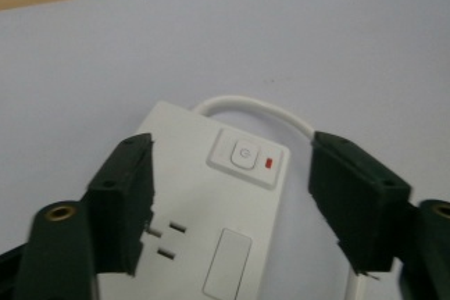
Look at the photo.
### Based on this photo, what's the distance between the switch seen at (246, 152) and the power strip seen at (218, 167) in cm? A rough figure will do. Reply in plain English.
Roughly 2 centimeters.

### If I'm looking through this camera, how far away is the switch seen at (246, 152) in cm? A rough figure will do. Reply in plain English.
Approximately 17 centimeters.

